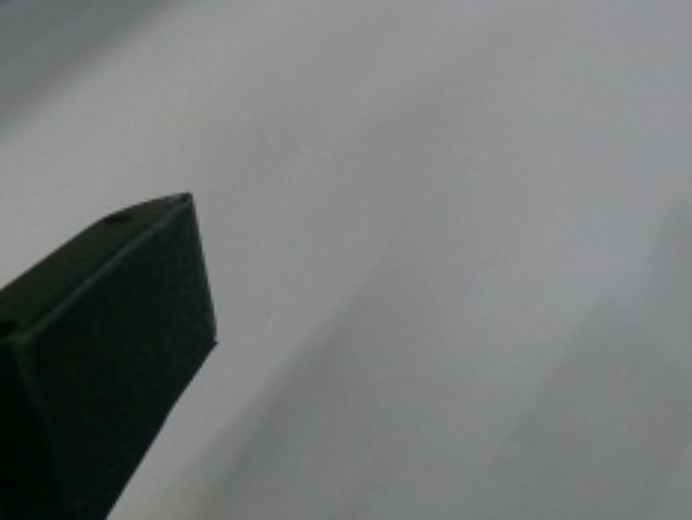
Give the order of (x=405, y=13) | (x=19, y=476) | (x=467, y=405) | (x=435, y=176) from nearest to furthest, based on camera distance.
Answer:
(x=19, y=476)
(x=467, y=405)
(x=435, y=176)
(x=405, y=13)

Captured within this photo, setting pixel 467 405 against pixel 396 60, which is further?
pixel 396 60

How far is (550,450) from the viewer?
108mm

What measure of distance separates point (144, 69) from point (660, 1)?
0.413ft

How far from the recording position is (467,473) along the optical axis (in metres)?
0.11

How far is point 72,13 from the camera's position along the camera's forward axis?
0.18 m

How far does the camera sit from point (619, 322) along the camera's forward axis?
11.4 centimetres

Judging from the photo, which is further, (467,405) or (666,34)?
(666,34)

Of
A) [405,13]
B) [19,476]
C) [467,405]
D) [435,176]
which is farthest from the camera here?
[405,13]

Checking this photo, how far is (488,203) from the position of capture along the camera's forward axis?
0.427 ft

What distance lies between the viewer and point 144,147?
0.508 ft

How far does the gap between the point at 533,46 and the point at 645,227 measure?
5.2 cm

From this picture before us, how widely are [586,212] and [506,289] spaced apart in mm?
24

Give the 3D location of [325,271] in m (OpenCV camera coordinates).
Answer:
(-0.004, 0.002, 0.132)

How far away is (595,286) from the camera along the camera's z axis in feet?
0.39

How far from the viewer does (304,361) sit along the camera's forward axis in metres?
0.12

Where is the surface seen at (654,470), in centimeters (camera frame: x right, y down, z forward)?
(5.2, 3.6, 10.3)

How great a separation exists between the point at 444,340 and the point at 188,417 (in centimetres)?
4.9

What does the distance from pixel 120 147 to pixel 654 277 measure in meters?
0.12

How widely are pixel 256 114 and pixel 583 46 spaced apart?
0.08 m

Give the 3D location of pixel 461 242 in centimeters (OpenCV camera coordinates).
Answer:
(2.4, -0.4, 12.8)

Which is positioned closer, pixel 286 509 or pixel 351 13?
pixel 286 509

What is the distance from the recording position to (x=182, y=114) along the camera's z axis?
157 mm
